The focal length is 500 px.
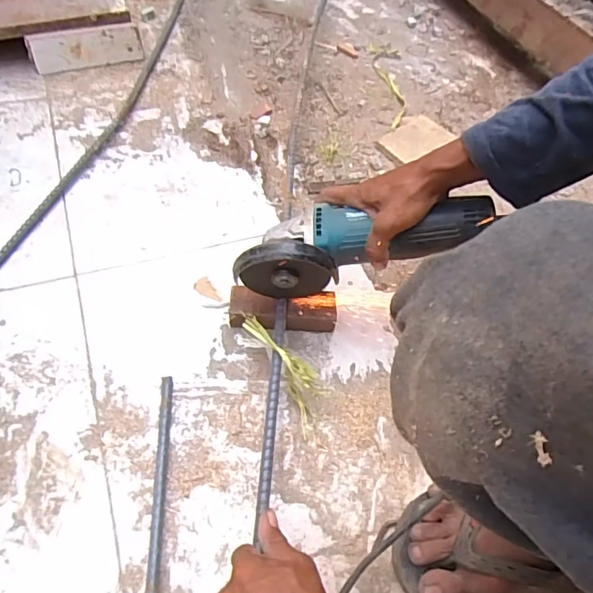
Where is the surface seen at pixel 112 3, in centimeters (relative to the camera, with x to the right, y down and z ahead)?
(-33.0, -52.7, 89.6)

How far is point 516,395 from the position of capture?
0.165 meters

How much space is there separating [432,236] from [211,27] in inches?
31.07

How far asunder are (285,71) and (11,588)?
2.924 ft

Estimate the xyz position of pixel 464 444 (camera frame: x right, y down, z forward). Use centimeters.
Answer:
(6.2, 5.4, 18.3)

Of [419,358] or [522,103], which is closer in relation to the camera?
[419,358]

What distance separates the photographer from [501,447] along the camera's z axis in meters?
0.174

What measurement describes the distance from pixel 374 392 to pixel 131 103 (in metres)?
0.637

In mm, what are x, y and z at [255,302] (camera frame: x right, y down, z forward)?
(-49, 7, 585)

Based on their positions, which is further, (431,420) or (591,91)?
(591,91)

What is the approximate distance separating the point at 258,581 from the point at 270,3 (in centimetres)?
110.3

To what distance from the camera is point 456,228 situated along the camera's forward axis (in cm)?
50.3

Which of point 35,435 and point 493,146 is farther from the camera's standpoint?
point 35,435

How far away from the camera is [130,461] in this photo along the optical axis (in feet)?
1.658

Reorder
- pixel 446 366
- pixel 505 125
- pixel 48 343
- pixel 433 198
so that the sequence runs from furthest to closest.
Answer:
pixel 48 343
pixel 433 198
pixel 505 125
pixel 446 366

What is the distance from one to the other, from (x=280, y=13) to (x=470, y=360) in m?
1.102

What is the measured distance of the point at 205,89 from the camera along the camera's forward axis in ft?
2.947

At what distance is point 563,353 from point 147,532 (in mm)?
436

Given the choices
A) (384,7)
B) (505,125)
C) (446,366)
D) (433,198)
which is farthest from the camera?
(384,7)

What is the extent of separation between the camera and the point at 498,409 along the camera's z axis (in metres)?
0.170

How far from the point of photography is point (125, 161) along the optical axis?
76.7 centimetres

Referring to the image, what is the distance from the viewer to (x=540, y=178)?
44.5cm

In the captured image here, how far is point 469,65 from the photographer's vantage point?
1.030 metres
